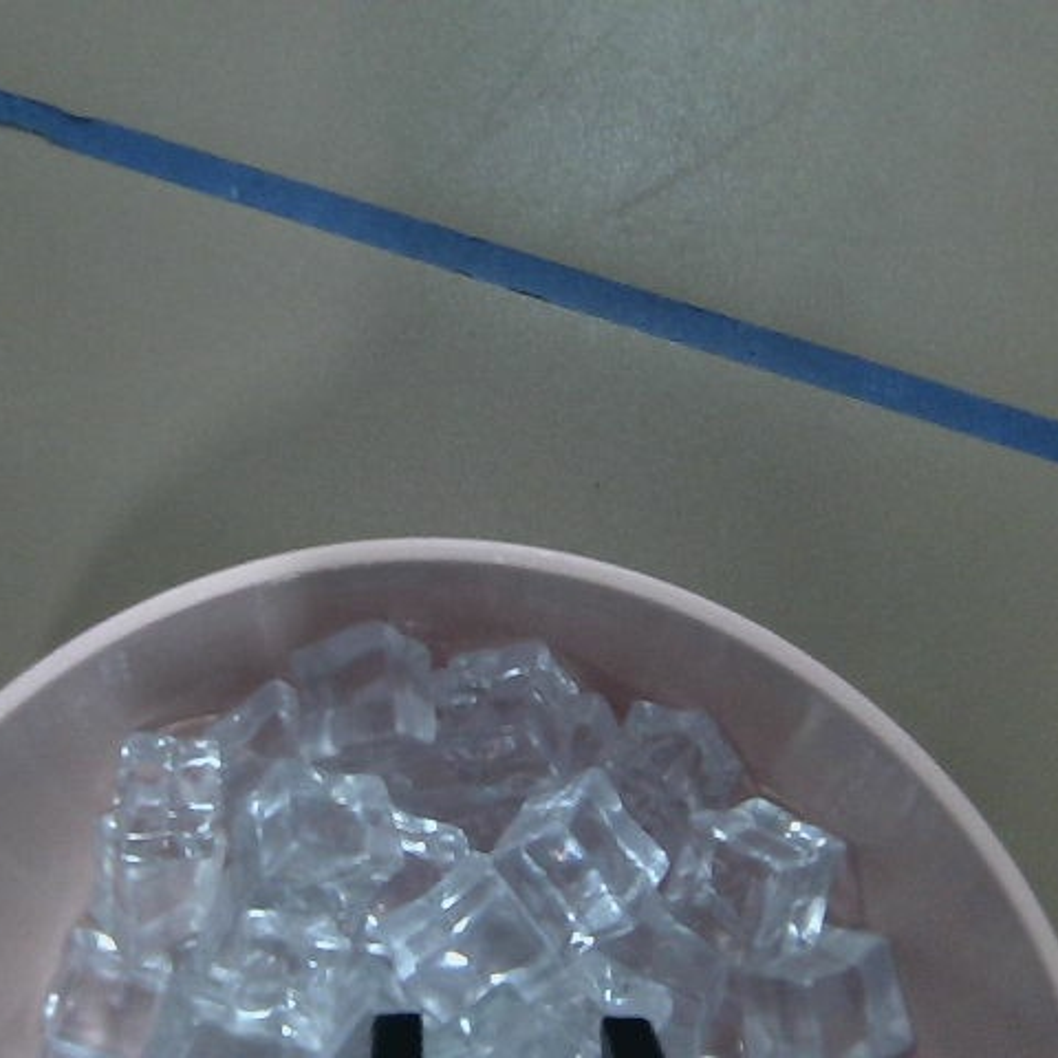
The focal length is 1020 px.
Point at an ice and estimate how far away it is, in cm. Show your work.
Location: (571, 854)
Edge pixels: (531, 796), (629, 921)
Size in the image = sqrt((629 - 531)^2 + (921 - 796)^2) = 159 px
Actual size ≈ 2.9 cm
Distance = focal length * actual size / size in the image = 1020 * 2.9 / 159 = 18.6 cm
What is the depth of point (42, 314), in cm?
25.5
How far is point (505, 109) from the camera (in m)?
0.259
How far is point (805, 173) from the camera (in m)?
0.258
